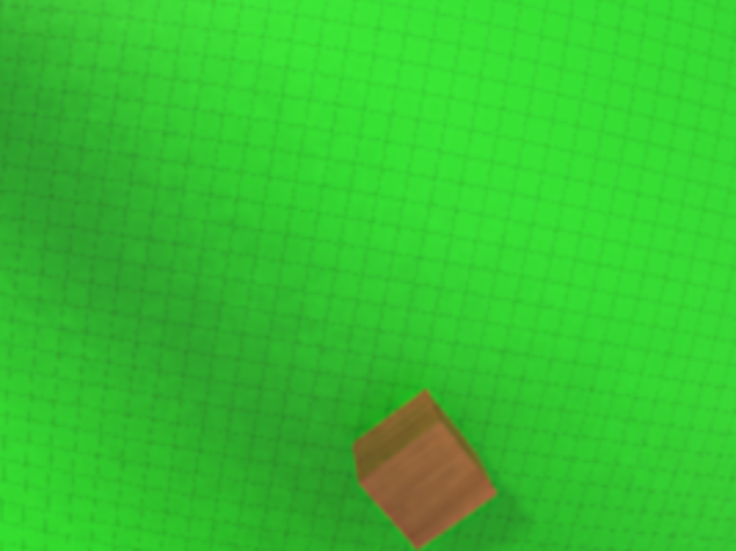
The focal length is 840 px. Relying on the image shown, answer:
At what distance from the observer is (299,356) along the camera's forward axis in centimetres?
28.5

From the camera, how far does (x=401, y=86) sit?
0.27 m

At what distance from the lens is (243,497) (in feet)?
0.96

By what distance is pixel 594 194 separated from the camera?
0.28m

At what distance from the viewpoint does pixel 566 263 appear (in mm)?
287

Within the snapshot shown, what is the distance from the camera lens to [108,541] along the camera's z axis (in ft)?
0.96

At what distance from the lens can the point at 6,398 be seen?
0.28 m
